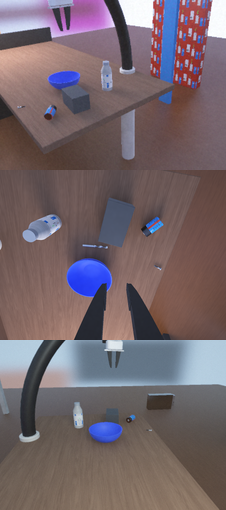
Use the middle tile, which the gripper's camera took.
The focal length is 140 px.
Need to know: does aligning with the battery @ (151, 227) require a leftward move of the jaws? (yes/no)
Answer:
No.
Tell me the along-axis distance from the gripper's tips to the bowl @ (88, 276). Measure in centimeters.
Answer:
31.4 cm more.
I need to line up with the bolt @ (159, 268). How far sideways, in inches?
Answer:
Maybe 6.7 in to the right.
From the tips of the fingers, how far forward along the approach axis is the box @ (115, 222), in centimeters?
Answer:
24.6 cm more.
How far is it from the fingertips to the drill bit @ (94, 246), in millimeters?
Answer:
330 mm.
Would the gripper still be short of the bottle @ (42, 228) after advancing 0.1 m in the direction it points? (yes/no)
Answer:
Yes.
